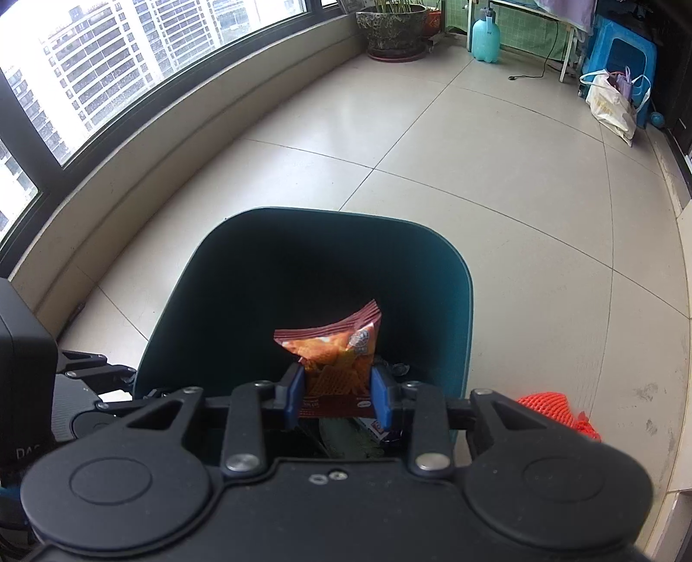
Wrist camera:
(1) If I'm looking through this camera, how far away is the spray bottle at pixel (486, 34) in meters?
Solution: 0.882
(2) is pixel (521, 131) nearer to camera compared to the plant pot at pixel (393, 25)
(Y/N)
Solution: Y
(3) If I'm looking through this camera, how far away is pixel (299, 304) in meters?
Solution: 0.366
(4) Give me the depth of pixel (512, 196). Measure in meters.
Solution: 0.606
